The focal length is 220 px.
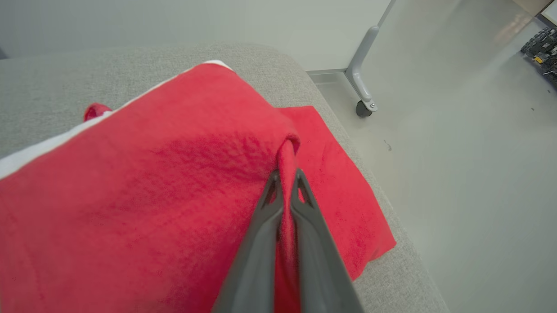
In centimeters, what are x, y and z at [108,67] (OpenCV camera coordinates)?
(-18.2, -9.6, 23.1)

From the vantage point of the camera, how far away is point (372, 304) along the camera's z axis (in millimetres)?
186

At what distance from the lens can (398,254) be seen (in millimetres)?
219

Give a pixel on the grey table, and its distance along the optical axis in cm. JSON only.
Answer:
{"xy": [44, 81], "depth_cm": 20.2}

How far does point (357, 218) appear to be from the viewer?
19.9 centimetres

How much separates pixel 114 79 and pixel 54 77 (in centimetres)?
5.4

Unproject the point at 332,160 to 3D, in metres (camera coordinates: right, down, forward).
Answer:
(0.055, 0.004, 0.227)

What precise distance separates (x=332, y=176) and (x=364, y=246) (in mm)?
67

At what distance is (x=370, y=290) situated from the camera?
0.192 m

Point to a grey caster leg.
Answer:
(361, 93)

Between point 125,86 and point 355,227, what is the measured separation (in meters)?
0.261

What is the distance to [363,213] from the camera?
8.06 inches

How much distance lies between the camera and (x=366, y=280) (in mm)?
195

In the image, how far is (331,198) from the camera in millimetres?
199

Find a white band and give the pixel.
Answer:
(16,162)

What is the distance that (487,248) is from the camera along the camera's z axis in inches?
21.13
